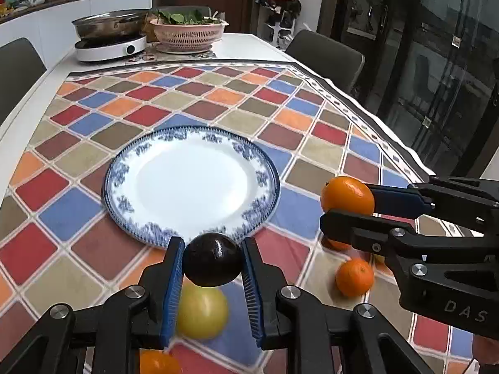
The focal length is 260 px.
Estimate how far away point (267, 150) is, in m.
0.387
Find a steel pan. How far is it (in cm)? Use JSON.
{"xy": [114, 26], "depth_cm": 62.0}
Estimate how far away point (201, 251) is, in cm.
10.6
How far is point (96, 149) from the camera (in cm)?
36.9
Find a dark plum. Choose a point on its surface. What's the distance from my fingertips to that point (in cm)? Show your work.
Where the fingertips would meet: at (211, 246), depth ≈ 13.1 cm
Dark plum: at (213, 259), depth ≈ 10.5 cm
Ahead = object depth - fingertip depth = 10.5 - 13.1 = -2.6 cm
Right of the fingertips ≈ 0.1 cm
Down from the fingertips ≈ -0.1 cm
Total distance = sqrt(ahead^2 + right^2 + down^2) = sqrt((-2.6)^2 + 0.1^2 + (-0.1)^2) = 2.6 cm
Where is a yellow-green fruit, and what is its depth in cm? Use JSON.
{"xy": [201, 309], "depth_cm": 17.3}
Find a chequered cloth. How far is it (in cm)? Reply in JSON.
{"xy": [82, 197], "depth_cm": 29.6}
